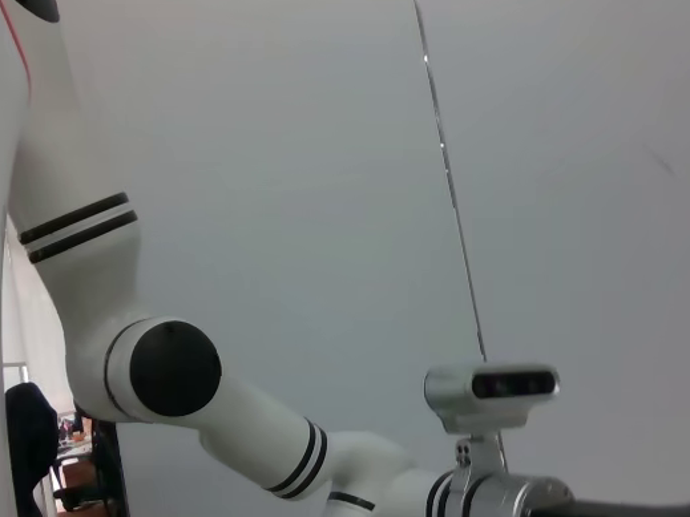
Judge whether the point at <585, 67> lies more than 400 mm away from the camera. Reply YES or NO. YES
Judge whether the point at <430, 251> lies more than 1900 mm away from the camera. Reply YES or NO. NO
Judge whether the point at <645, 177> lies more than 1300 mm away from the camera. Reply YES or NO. NO
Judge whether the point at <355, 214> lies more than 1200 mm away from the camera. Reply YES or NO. NO
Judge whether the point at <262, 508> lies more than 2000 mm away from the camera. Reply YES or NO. NO
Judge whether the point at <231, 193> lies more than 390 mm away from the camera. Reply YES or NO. YES
